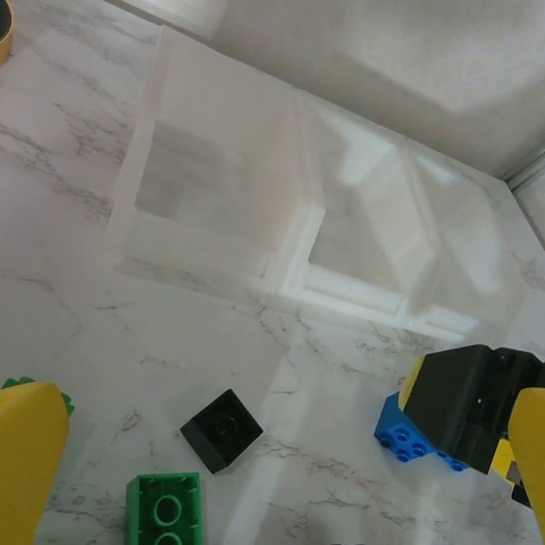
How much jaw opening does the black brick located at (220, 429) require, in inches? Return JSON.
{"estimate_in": 1.4}
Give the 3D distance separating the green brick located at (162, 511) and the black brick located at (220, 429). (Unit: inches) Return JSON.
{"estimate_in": 1.9}
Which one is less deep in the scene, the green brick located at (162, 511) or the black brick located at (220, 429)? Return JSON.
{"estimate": "green brick"}
